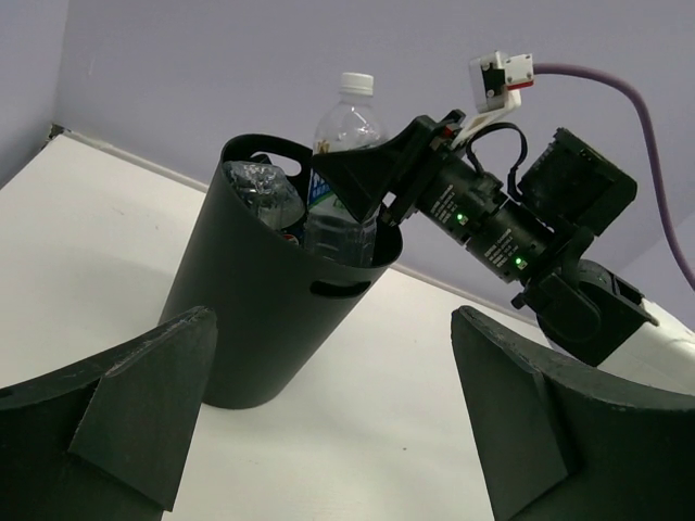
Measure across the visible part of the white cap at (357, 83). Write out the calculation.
Actual span ≈ 2.7 cm
Opposite edges: (341, 82), (373, 85)
Span in pixels = √((373 − 341)² + (85 − 82)²) = 32 px
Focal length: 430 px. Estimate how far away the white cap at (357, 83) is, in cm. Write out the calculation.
Depth = focal length × actual span / span in pixels = 430 × 2.7 / 32 = 36.3 cm
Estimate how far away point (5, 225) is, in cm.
49.3
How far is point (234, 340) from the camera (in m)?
0.40
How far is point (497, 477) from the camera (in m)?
0.11
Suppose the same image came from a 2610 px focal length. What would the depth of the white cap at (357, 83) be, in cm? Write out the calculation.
Depth = focal length × actual span / span in pixels = 2610 × 2.7 / 32 = 220.2 cm
